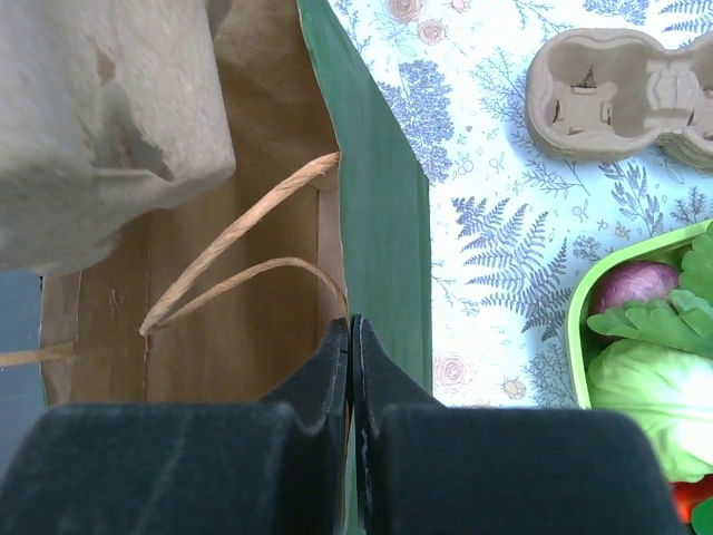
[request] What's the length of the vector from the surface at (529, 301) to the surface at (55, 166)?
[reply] 39.6 cm
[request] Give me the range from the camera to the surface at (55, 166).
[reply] 6.6 cm
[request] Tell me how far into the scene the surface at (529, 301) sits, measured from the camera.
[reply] 40.2 cm
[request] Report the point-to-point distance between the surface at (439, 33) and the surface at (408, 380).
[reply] 43.3 cm
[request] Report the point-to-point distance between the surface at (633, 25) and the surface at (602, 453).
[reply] 51.3 cm
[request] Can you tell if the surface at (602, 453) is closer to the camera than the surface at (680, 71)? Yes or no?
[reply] yes
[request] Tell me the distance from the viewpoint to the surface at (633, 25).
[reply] 41.0 cm
